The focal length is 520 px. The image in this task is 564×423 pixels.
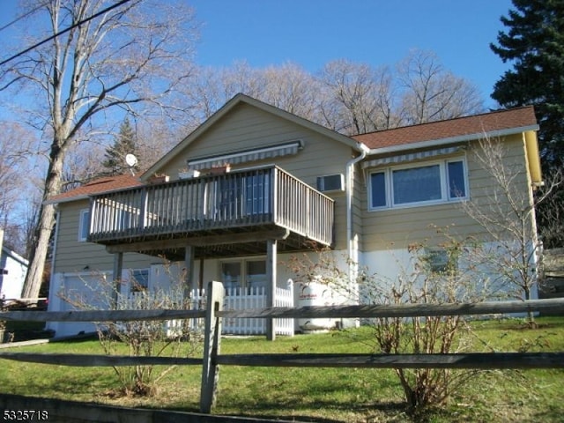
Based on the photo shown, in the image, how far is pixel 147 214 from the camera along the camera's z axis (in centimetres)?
1297

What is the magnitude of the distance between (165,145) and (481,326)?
2839 centimetres

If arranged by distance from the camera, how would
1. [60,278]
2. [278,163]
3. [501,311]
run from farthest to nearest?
[60,278] > [278,163] > [501,311]

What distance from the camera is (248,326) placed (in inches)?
480

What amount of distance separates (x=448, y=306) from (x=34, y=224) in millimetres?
48036

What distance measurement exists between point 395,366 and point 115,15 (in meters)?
25.0

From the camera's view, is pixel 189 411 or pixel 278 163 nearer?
pixel 189 411

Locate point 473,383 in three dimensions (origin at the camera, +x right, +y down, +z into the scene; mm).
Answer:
(1883, 1693, 5082)

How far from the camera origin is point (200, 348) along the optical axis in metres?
7.24

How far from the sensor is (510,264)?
31.1 feet

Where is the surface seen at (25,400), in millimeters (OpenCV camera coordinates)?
(-2925, 2153, 5891)

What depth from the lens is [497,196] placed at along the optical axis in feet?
41.8

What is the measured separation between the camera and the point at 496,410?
4.75 metres

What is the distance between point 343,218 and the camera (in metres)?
13.8

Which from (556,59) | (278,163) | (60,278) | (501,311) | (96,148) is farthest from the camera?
(96,148)

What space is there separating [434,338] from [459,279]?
0.68m

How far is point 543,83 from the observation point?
2569 centimetres

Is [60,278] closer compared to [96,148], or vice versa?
[60,278]

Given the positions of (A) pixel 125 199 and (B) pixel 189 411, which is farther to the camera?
(A) pixel 125 199

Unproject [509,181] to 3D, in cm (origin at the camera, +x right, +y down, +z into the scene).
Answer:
(518, -69, 1176)

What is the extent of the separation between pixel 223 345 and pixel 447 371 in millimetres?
5775

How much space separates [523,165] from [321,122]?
24825 millimetres

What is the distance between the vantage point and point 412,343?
17.4ft
